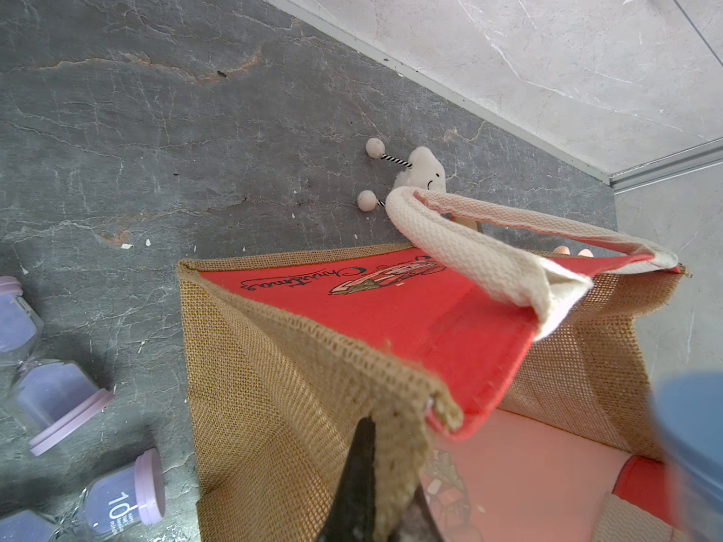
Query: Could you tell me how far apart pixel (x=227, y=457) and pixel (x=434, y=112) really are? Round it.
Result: About 44 cm
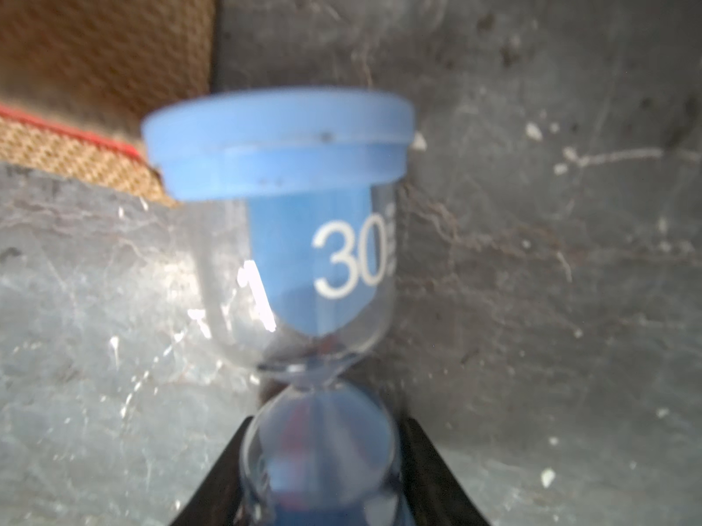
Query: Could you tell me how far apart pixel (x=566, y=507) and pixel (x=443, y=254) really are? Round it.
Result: About 10 cm
